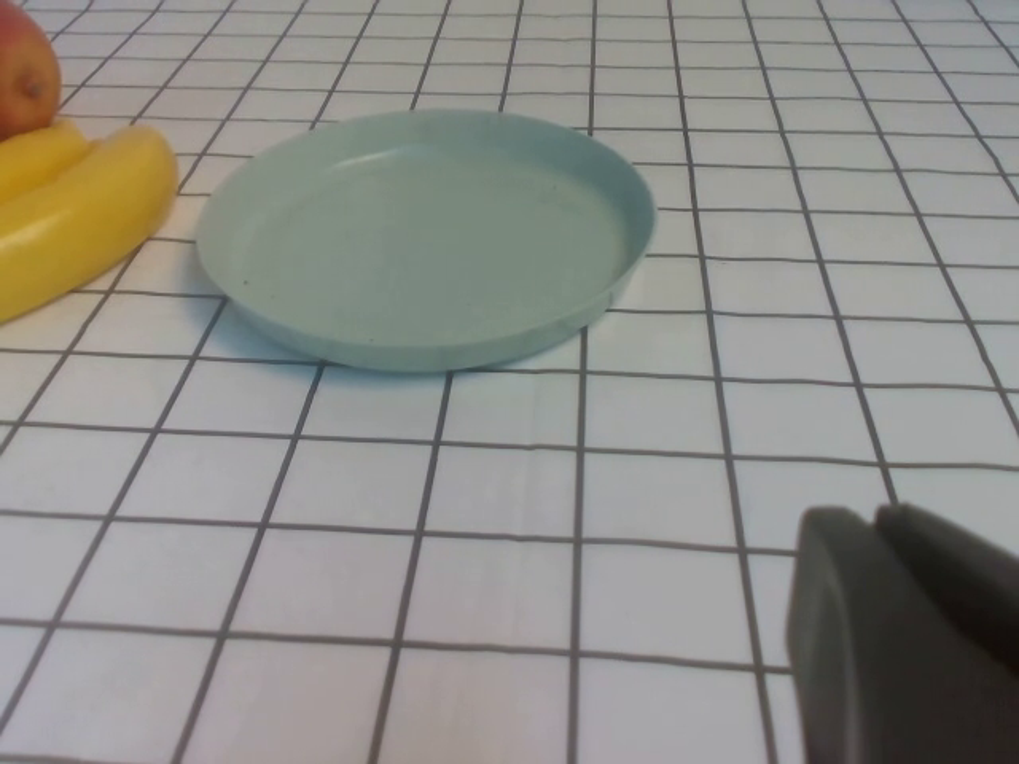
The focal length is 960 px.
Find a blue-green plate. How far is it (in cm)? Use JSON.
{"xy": [422, 231], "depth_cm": 42.9}
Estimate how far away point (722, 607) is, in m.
0.281
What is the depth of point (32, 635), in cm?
27.6
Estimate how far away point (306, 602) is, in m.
0.284
